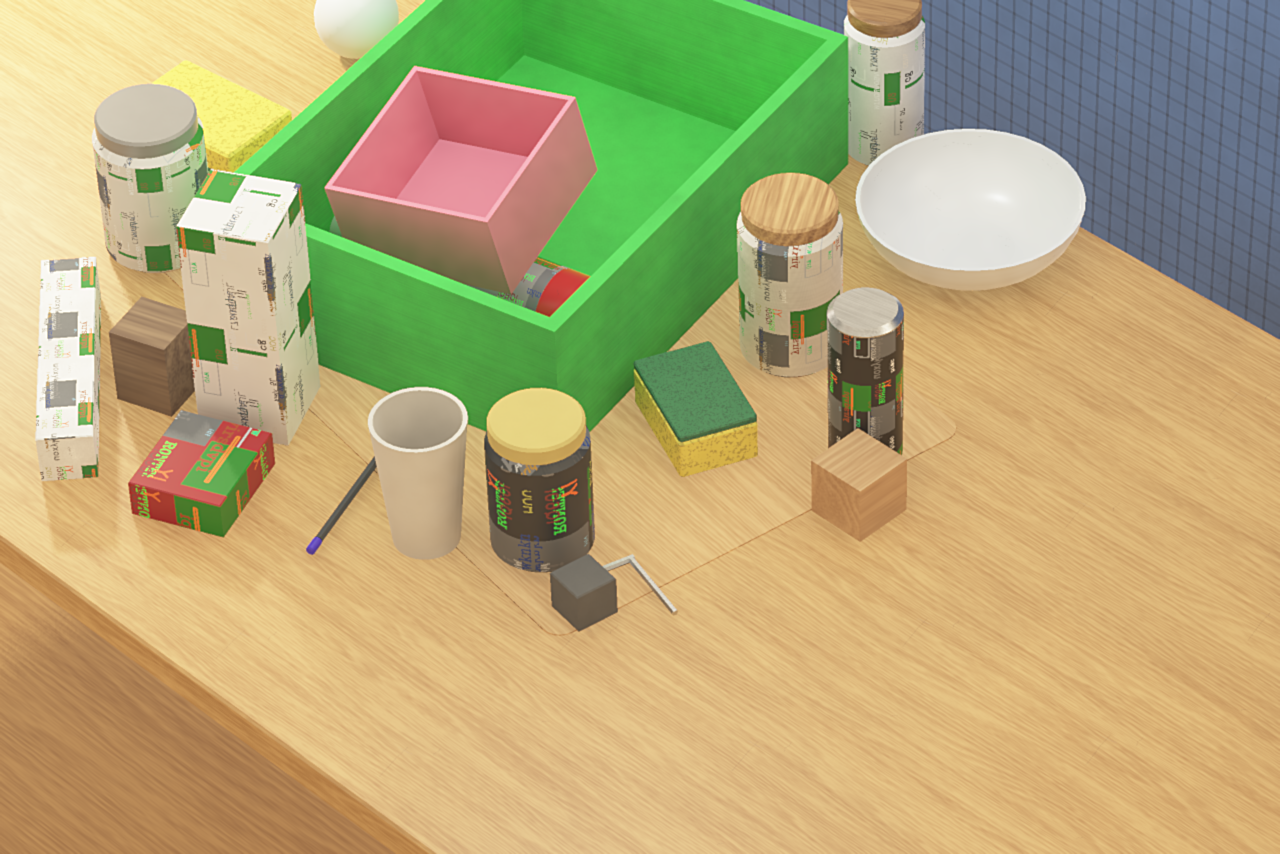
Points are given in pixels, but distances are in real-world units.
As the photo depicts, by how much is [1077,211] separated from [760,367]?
27.5cm

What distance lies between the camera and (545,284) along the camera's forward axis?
139.15 inches

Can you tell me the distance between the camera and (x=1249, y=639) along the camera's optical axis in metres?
3.32

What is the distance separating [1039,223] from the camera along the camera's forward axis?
3.65m

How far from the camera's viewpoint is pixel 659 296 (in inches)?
138.80

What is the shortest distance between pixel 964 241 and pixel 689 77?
26.3 centimetres

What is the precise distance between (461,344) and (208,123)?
0.39 meters

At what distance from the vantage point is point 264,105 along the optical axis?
3761 mm

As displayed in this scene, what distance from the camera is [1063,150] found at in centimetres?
392.5

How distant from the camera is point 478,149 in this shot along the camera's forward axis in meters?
3.63

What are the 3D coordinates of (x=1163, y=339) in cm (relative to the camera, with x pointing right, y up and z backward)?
(38.1, 6.4, -356.4)

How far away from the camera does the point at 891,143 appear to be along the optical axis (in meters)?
3.70

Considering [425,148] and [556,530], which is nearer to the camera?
[556,530]

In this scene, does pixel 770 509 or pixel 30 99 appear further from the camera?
pixel 30 99

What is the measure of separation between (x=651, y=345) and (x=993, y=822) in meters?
0.52

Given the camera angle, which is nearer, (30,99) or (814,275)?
(814,275)

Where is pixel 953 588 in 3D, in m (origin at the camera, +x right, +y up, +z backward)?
(0.216, -0.111, -3.369)

